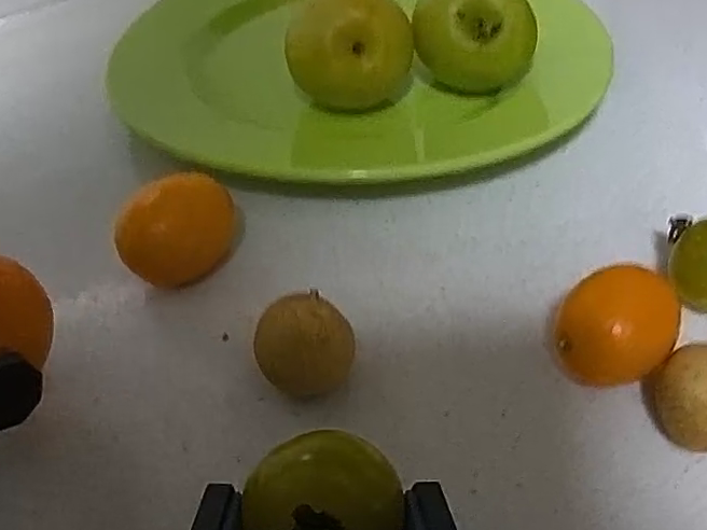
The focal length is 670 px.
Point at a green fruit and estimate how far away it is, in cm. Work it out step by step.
Pixel: (320, 507)
Endpoints: (241, 506), (403, 506)
Size in pixels = 403 − 241 = 162 px
Real size ≈ 2.8 cm
Distance = focal length × real size ÷ size in pixels = 670 × 2.8 ÷ 162 = 11.6 cm
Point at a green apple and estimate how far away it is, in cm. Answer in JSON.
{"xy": [350, 37], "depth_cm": 21.9}
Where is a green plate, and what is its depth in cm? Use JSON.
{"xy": [200, 80], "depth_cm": 27.1}
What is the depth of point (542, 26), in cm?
26.9
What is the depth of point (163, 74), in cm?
26.6
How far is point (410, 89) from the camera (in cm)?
25.6
